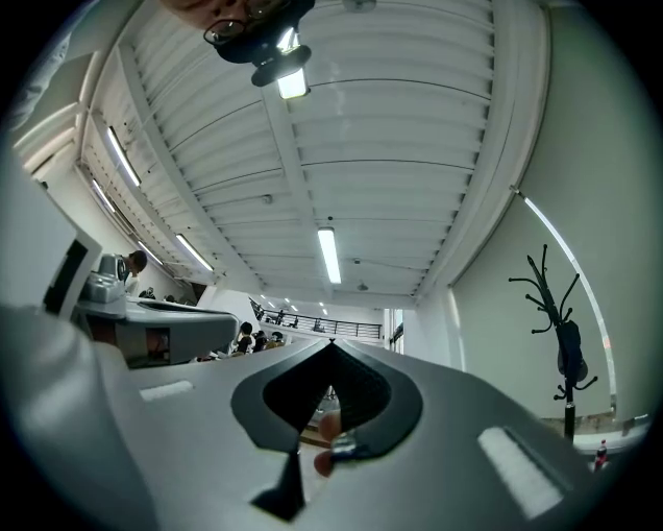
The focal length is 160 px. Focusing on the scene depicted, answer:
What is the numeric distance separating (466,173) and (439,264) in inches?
50.54

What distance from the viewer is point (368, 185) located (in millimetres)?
1477

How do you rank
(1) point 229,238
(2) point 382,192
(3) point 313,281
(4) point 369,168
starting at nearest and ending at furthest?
(4) point 369,168 → (2) point 382,192 → (1) point 229,238 → (3) point 313,281

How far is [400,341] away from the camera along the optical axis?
4689 millimetres

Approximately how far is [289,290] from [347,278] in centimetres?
153.6

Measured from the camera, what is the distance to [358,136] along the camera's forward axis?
1.114m

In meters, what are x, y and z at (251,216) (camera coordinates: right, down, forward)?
(-1.153, -0.705, 2.085)

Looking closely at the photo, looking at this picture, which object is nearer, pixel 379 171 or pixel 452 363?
pixel 379 171

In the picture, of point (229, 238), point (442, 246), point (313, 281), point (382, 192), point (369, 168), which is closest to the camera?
point (369, 168)

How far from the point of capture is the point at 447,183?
1.242 meters

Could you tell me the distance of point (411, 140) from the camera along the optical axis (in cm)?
103.7

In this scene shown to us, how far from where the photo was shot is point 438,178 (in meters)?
1.241

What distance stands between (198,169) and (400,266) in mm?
3279

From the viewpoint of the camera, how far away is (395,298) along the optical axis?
3.150m

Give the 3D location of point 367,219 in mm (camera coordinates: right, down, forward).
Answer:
(434, -555, 1831)

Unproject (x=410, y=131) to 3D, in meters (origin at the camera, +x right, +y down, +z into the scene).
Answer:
(0.649, -1.107, 0.982)

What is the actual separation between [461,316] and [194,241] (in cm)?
511.2

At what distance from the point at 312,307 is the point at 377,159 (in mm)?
4787

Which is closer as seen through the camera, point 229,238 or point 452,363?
point 452,363

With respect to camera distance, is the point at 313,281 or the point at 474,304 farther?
the point at 313,281

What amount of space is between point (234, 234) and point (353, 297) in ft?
8.688

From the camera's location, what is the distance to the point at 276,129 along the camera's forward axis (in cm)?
106.7

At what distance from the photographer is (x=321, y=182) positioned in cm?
153.7
